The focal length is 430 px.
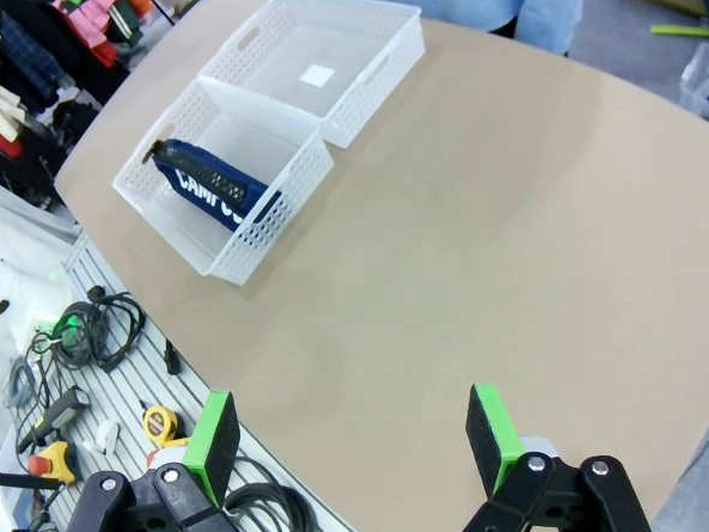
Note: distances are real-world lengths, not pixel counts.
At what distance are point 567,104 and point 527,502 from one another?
19.68 inches

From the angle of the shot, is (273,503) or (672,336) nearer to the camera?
(672,336)

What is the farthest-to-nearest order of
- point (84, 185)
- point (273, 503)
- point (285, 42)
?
point (84, 185)
point (285, 42)
point (273, 503)

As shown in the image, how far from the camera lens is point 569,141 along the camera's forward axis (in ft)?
1.443

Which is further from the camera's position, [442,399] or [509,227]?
[509,227]

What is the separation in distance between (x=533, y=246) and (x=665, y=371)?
0.183 meters

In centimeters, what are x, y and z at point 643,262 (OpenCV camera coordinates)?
(28.9, -0.5, 36.8)

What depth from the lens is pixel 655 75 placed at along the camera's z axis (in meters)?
1.367

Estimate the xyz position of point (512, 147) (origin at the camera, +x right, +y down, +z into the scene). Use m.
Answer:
(0.180, -0.135, 0.463)

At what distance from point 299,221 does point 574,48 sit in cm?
169.8

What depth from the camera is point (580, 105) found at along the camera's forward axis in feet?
1.477

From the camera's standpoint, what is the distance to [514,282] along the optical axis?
41.0 cm

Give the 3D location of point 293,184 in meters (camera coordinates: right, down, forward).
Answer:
(-0.070, -0.094, 0.492)

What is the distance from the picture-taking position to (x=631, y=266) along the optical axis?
37.1 centimetres

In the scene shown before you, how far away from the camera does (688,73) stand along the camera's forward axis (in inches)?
47.01

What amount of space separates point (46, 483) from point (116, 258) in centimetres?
42.5

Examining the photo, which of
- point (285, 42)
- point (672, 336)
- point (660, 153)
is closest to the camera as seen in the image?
point (672, 336)

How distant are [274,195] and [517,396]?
12.86 inches

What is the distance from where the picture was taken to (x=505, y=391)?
1.233ft

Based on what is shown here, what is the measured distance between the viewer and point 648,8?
1487mm

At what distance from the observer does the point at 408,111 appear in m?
0.531

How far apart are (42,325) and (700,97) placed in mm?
2145

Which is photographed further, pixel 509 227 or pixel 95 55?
pixel 95 55
